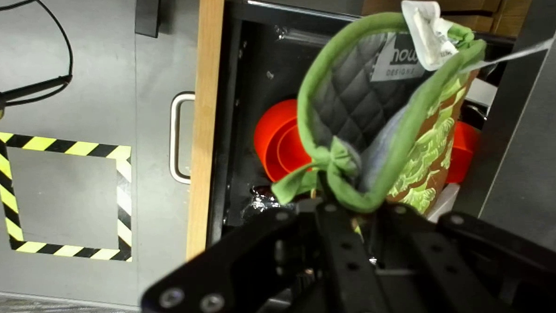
How much distance separates the camera from the open drawer near (204, 133)?
Answer:
0.328 metres.
How far away does the point at (119, 114) sit from the point where this was shot?
Answer:
1.142 metres.
Is the point at (316, 200) farther from the camera than the point at (112, 51), or is it the other way around?
Answer:
The point at (112, 51).
Between the point at (269, 157) and the point at (50, 29), which is further from where the shot was taken?
Answer:
The point at (50, 29).
How far does the point at (245, 49) lie from the point of view of this shot?
Answer:
0.366 metres.
Quick one: depth of the point at (135, 112)?
Answer:
1.138 metres.
Tell me how far it is between the open drawer near (204, 133) and the point at (316, 200).
Answer:
0.213 metres.
